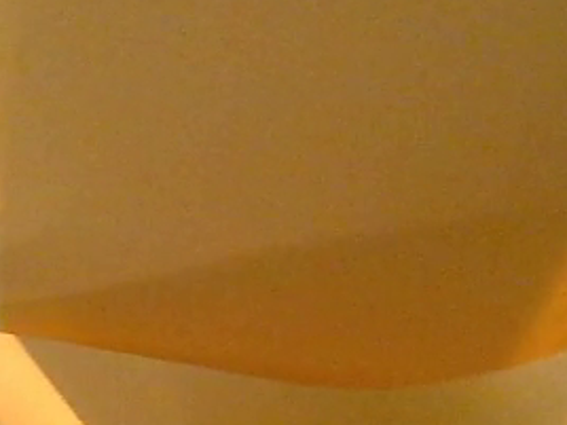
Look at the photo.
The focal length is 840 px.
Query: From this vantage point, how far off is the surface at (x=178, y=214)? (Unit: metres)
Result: Approximately 0.086 metres
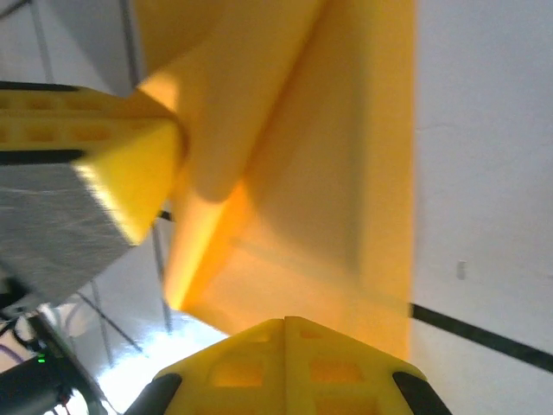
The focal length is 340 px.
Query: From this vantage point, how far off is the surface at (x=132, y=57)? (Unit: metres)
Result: Approximately 0.131 metres
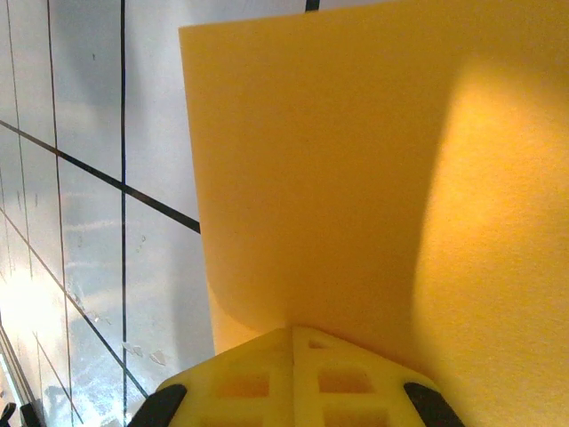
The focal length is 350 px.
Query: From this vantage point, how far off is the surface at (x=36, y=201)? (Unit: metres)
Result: Approximately 0.278 metres
